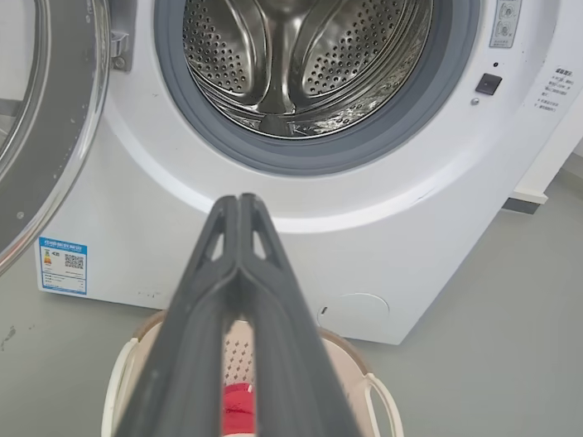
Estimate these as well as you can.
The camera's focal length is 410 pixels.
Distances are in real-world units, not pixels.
What's the straight distance from the point at 93,390 over to the point at 485,324? No need to be exact. Answer: Close to 757 millimetres.
The point at 93,390 or the point at 271,27, farther from camera? Answer: The point at 271,27 lies farther out.
please estimate depth for the point at 485,324
No need to be exact. Answer: Somewhere near 903 millimetres.
With the point at 357,285 as zero, what's the depth of the point at 359,49? No need to be exact. Answer: Around 123 millimetres, I think.
The point at 334,45 — depth? No need to be exact. Answer: The point at 334,45 sits about 773 millimetres away.
Estimate how far from the lens the point at 290,237 is. No need to be exact. Answer: 567 millimetres.
